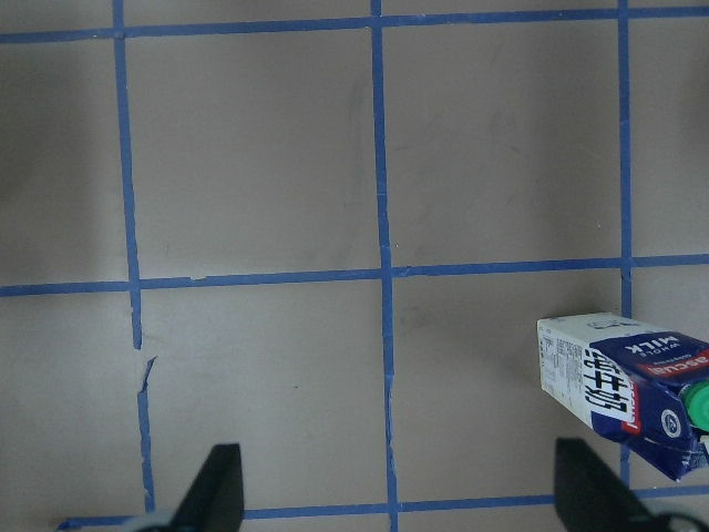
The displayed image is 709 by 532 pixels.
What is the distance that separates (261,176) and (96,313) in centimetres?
20.8

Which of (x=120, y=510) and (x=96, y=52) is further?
(x=120, y=510)

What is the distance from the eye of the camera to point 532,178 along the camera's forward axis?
497mm

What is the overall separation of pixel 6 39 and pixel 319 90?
0.975 feet

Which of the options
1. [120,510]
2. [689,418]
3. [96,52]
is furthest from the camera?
[120,510]

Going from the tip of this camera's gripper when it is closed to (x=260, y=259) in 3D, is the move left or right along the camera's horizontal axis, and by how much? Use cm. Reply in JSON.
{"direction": "left", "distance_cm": 10.5}

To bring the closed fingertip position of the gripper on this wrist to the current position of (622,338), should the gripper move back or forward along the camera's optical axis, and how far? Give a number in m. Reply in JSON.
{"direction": "forward", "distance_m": 0.240}

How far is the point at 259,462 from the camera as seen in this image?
1.691ft

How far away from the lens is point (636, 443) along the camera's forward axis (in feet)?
1.179

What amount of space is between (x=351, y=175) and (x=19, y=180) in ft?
1.039

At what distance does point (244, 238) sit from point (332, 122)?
0.140 metres

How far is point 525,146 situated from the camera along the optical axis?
1.623 ft

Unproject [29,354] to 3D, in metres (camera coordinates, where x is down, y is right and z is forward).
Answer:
(0.086, -0.321, 0.503)

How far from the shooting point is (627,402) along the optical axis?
0.371 meters

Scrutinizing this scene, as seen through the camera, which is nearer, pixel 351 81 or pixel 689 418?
pixel 689 418

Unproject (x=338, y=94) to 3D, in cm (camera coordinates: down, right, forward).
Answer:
(-16.2, -1.7, 48.8)

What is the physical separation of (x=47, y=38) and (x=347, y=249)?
0.344 meters

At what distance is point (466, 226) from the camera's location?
1.641ft

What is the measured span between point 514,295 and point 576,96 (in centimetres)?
19.9

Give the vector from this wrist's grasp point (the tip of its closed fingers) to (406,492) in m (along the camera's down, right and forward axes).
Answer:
(0.171, 0.038, 0.360)

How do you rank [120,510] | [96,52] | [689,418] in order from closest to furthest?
[689,418] → [96,52] → [120,510]

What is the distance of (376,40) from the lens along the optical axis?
19.06 inches

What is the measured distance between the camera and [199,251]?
19.58 inches

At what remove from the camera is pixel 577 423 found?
51.8cm

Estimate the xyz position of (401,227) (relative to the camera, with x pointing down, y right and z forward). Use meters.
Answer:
(-0.037, 0.043, 0.499)

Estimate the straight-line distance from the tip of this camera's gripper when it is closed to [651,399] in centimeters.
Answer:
26.7
